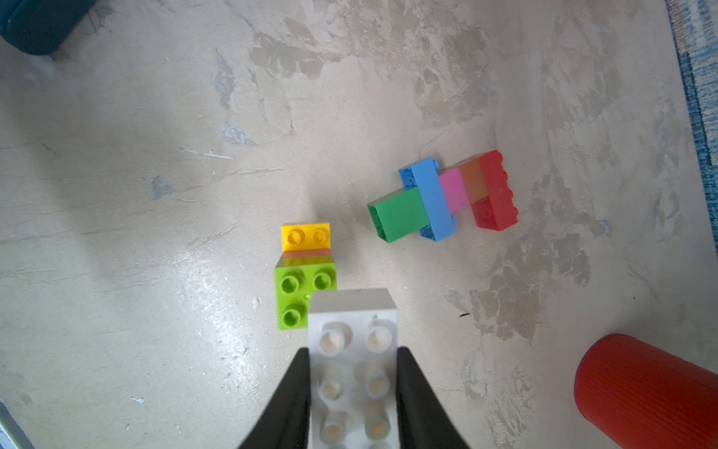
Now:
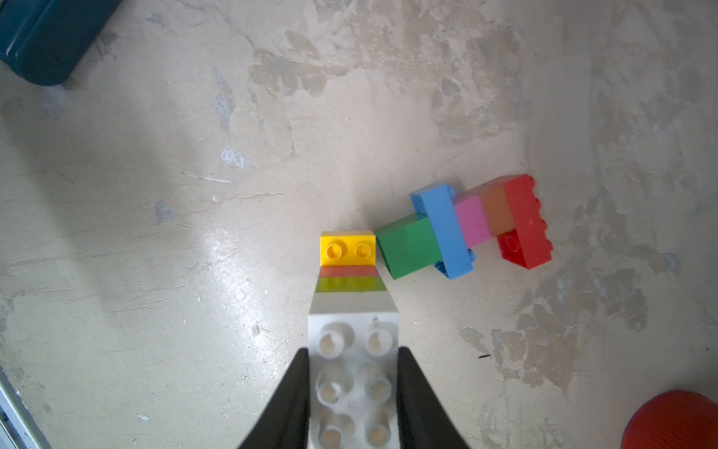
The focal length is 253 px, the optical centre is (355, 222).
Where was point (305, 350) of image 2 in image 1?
on the gripper
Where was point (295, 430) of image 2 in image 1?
on the gripper
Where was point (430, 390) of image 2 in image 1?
on the gripper
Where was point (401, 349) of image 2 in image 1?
on the gripper
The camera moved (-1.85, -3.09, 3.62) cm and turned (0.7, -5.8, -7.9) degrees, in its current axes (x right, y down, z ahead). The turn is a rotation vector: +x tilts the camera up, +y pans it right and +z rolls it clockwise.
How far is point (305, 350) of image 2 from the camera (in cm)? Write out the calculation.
Same point in image 1: it moves with the camera, so can't triangulate
Depth ≈ 9.3 cm
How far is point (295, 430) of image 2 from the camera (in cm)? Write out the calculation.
Same point in image 1: it moves with the camera, so can't triangulate
Depth ≈ 6.9 cm
